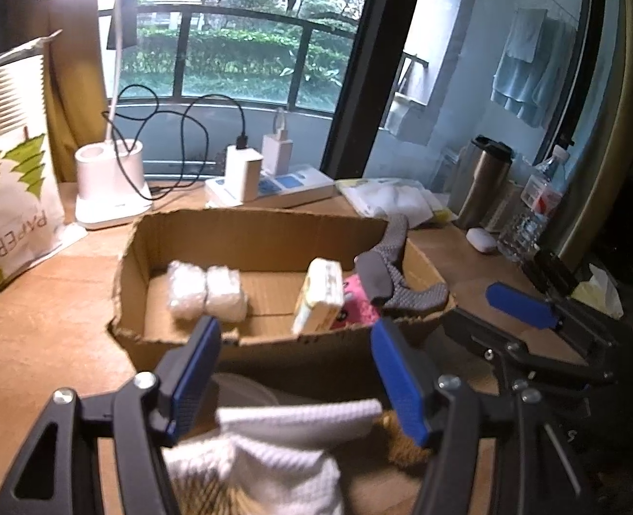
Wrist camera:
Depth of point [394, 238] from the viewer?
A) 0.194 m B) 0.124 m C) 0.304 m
C)
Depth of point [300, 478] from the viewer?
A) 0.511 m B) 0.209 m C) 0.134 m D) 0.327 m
C)
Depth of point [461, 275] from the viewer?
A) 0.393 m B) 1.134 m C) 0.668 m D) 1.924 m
A)
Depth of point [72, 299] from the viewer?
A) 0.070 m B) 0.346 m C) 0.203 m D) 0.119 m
C)
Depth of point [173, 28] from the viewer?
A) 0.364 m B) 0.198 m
A)
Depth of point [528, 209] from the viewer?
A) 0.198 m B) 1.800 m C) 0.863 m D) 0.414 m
D)
